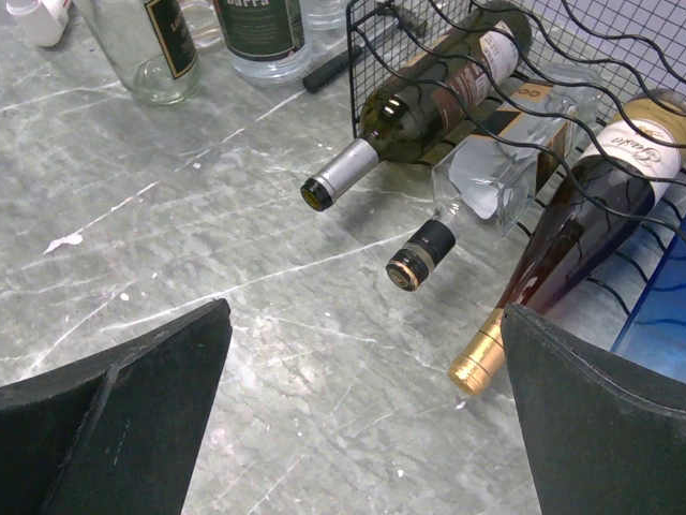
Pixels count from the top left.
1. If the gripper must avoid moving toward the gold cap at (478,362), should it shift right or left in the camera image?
Left.
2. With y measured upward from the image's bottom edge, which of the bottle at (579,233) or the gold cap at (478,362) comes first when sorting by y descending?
The bottle.
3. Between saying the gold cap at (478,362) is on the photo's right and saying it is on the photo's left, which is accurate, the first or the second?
The first.
